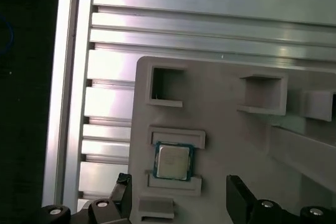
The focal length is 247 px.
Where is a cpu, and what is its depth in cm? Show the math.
Pixel: (174, 162)
Edge pixels: (154, 159), (193, 163)
Span in pixels = √((193 − 154)² + (163 − 159)²) = 39 px
True span ≈ 3.8 cm
Depth = focal length × true span ÷ span in pixels = 247 × 3.8 ÷ 39 = 24.1 cm
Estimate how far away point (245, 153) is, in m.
0.258
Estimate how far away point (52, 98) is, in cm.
26.1
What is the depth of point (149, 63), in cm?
22.1
